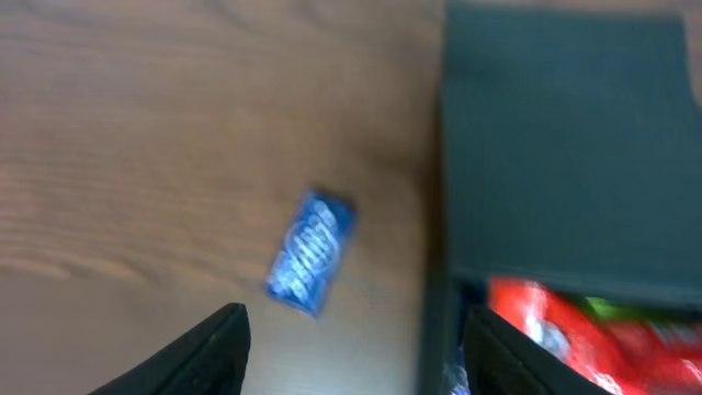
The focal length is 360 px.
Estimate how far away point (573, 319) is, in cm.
18.8
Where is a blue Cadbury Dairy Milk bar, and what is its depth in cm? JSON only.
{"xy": [305, 264], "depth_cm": 24.1}
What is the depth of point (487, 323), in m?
0.082
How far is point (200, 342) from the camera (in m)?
0.070
